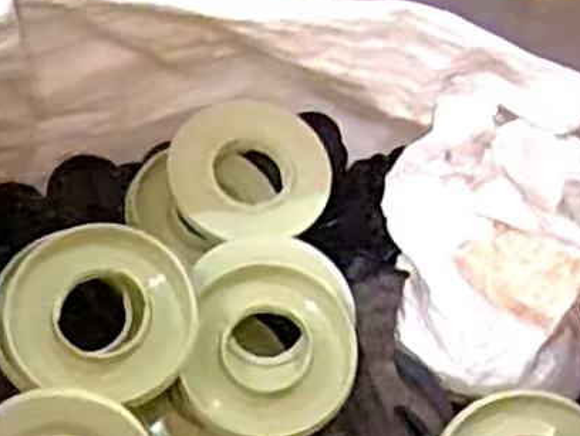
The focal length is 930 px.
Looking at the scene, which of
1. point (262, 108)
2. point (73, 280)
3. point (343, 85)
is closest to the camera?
point (73, 280)

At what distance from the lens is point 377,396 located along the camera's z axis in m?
0.650

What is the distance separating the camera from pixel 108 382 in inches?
24.82

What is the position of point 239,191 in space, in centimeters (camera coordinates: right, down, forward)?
(-4.3, -2.3, 79.0)

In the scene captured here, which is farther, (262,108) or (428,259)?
(262,108)

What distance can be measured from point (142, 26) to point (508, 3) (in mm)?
1934

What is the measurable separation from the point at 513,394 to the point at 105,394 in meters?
0.283

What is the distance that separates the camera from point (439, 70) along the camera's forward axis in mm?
705

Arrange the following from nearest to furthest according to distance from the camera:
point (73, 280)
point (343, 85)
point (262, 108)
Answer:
point (73, 280) → point (343, 85) → point (262, 108)

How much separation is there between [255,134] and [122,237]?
17.4cm

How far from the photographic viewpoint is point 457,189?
74.1 cm

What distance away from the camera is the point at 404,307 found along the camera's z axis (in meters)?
0.682

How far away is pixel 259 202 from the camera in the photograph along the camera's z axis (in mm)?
783

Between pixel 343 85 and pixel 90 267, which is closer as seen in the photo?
pixel 90 267

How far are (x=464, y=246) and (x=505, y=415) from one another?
13.4 centimetres

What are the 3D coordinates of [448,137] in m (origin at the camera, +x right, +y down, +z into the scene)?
(0.123, -0.063, 0.723)

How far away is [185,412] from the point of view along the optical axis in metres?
0.677

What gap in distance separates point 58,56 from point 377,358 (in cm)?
30.6

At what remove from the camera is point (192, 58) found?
696 mm

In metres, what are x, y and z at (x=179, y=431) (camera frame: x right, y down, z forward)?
(-0.081, 0.156, 0.671)

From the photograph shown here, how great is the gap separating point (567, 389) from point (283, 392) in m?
0.228

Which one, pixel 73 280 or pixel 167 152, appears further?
pixel 167 152

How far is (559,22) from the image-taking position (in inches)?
91.41
